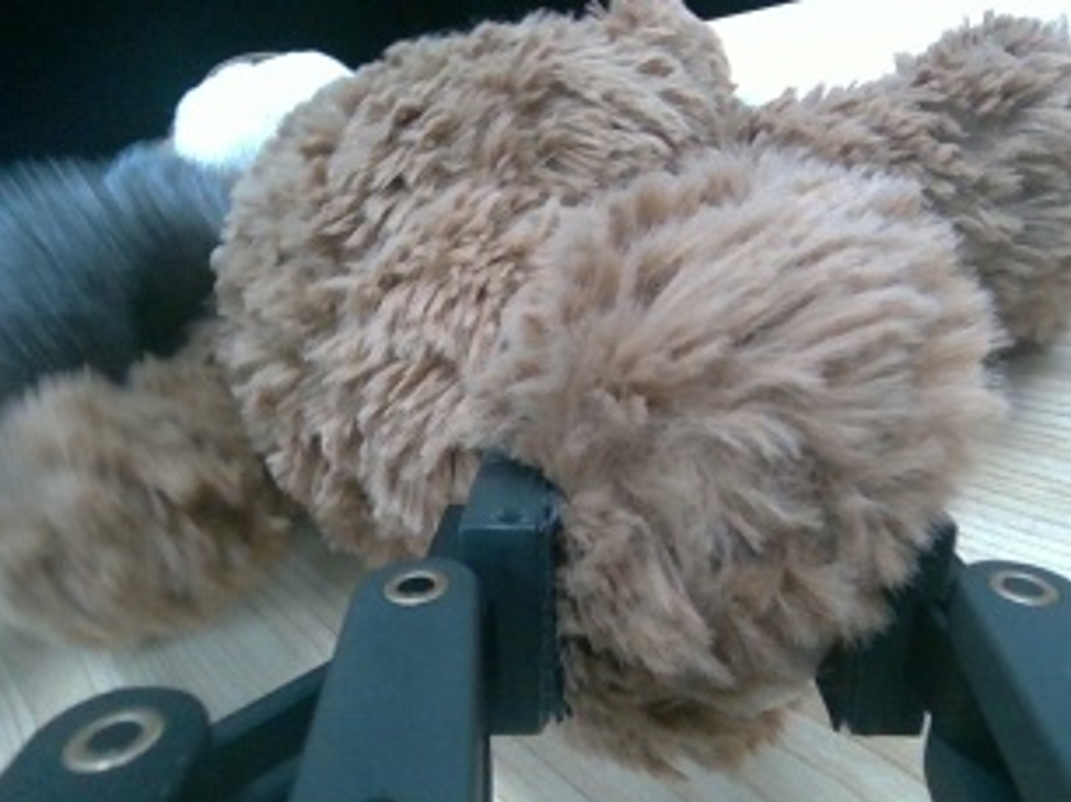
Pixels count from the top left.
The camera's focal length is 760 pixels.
- range to the teddy bear at pixel (579, 267): 0.08 meters
- the rounded plush limb at pixel (729, 379) aperture needed: 0.05 meters
- estimated depth of the rounded plush limb at pixel (729, 379): 0.08 meters
- range the teddy bear at pixel (579, 267) to the rounded plush limb at pixel (729, 379): 0.02 meters
